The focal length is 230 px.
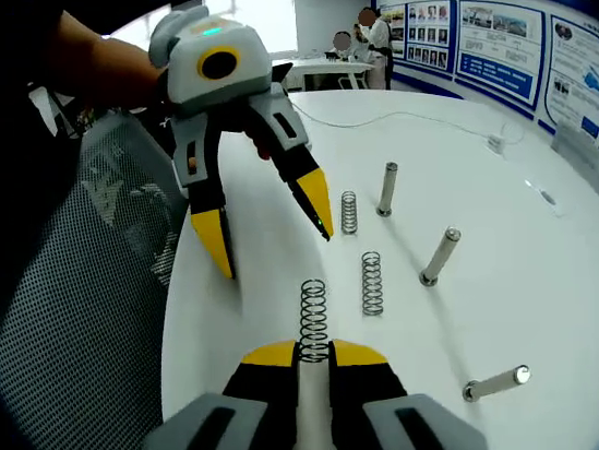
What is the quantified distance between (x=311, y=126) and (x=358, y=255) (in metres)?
0.328

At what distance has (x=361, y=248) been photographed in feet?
0.660

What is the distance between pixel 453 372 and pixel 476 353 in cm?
2.6

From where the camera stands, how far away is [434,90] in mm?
2298

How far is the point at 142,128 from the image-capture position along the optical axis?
0.238m

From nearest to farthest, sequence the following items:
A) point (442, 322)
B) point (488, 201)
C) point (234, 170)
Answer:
point (442, 322) < point (488, 201) < point (234, 170)

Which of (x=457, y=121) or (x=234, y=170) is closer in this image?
(x=234, y=170)

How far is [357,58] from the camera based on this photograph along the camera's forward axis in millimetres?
1940

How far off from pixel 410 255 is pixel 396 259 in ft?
0.050

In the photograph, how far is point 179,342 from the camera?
149 millimetres

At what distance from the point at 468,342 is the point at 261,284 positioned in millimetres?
174

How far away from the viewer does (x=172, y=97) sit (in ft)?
0.403

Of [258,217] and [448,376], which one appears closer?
[448,376]

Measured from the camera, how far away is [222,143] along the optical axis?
0.417 meters

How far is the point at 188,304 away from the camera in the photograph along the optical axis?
17.4 centimetres

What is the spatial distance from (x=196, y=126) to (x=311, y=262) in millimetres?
145

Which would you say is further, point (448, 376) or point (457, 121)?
point (457, 121)

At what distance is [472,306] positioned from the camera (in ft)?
0.468

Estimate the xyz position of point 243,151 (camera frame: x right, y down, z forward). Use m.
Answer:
(-0.096, -0.125, 0.372)

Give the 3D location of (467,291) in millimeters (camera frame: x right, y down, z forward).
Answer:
(143, 56, 154)

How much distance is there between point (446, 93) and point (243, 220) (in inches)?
122.41

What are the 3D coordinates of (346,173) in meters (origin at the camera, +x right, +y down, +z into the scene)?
(0.061, -0.068, 0.293)

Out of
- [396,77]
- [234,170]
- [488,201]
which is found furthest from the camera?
[396,77]
